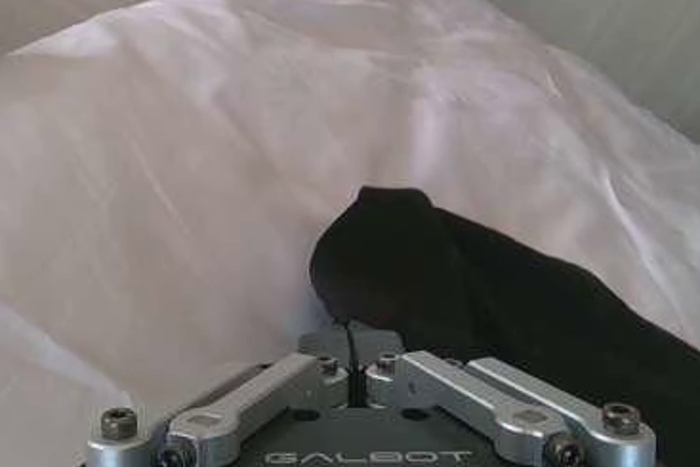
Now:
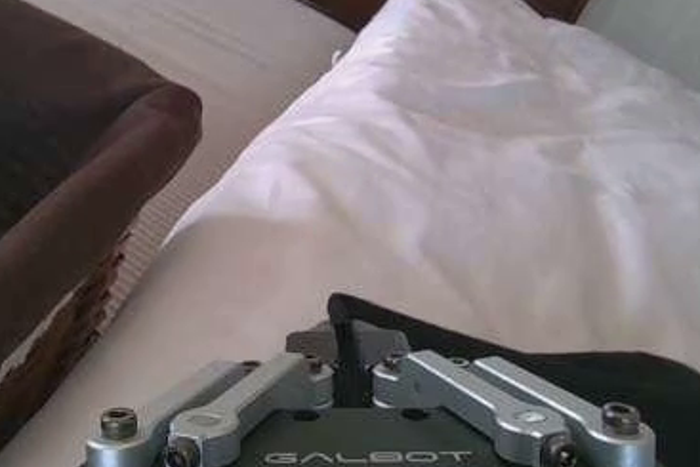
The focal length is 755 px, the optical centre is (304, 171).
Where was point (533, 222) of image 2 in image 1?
[338, 101]
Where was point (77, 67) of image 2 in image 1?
out of view
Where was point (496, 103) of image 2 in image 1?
[338, 19]
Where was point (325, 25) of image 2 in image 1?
out of view
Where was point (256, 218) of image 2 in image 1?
[52, 53]
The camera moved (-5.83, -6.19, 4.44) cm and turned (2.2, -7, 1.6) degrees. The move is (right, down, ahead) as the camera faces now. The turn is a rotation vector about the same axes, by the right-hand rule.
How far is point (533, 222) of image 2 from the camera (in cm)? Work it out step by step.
In image 1: (338, 101)
Lens distortion: small
Corrected for the turn = (338, 101) rotated by (-2.2, 7, -1.6) degrees = (430, 127)
Shift in x = 430 - 533 = -103 px
Pixels from centre = 430 - 304 = 126 px
Depth = (focal length * move right - pixels from centre * move ahead) / shift = (755 * (-5.83) - 126 * 4.44) / (-103) = (-4401.65 - 559.44) / (-103) = -4961.09 / (-103) = 48.2 cm
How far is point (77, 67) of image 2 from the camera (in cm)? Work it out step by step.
In image 1: out of view, so can't triangulate
Estimated depth ≈ 34.5 cm
